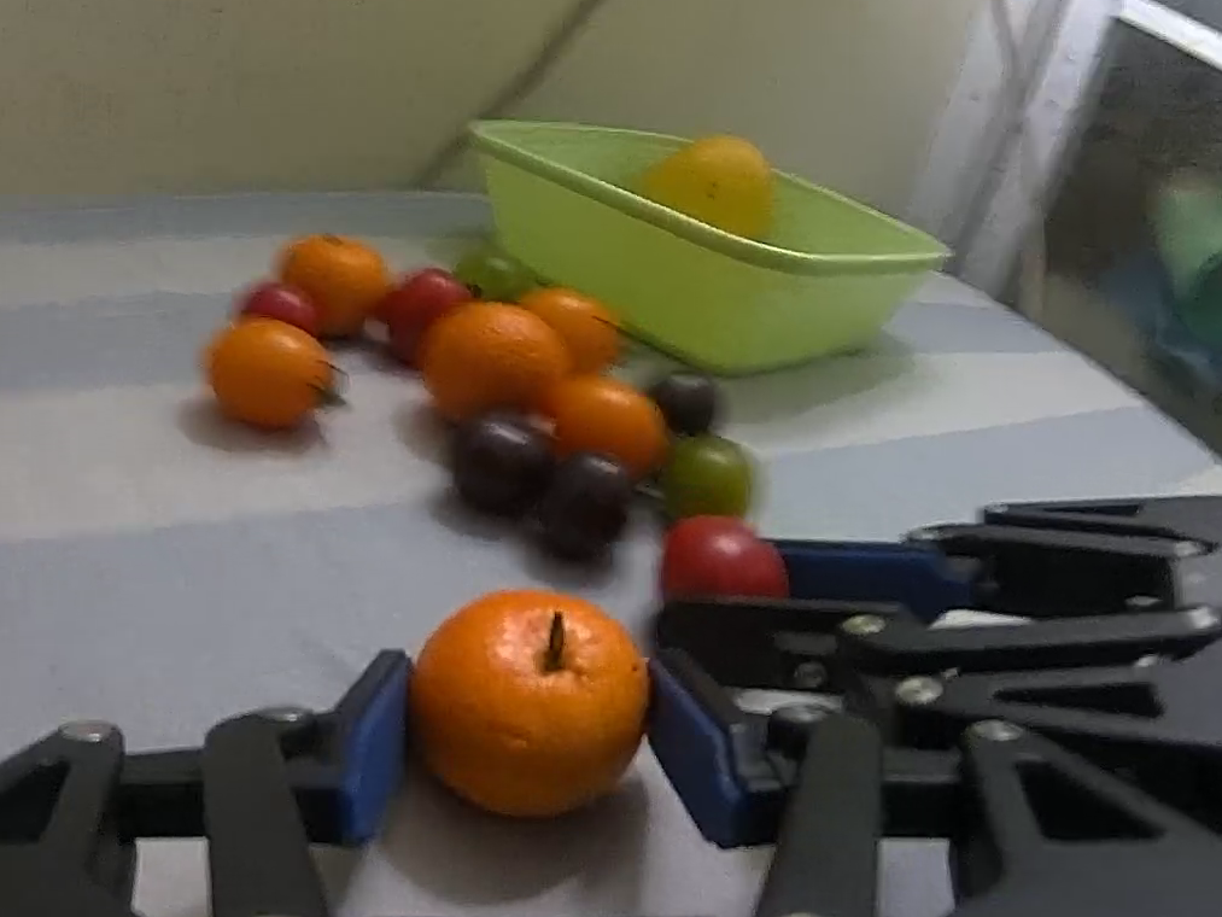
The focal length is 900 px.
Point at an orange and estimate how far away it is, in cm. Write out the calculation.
Position in the image: (527, 701)
Edge pixels: (411, 684), (645, 725)
Span in pixels = √((645 - 411)² + (725 - 684)²) = 238 px
Real span ≈ 3.7 cm
Depth = focal length × real span / span in pixels = 900 × 3.7 / 238 = 14.0 cm
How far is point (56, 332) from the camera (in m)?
0.240
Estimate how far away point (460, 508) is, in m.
0.215
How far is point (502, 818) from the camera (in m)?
0.147
